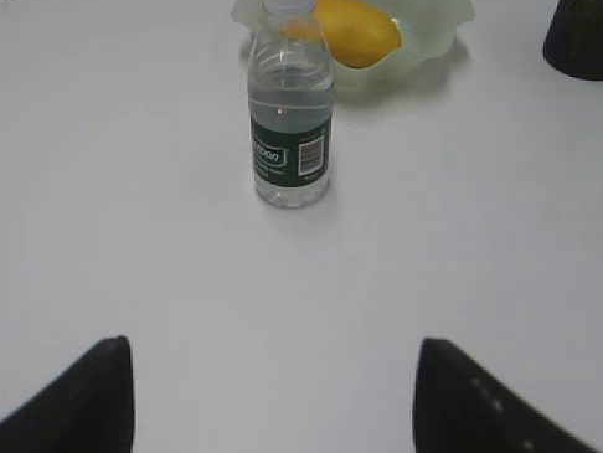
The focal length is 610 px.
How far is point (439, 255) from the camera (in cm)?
43.3
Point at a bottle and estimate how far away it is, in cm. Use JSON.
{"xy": [289, 72], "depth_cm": 38.3}
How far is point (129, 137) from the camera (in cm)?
53.2
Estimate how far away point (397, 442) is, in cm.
34.6
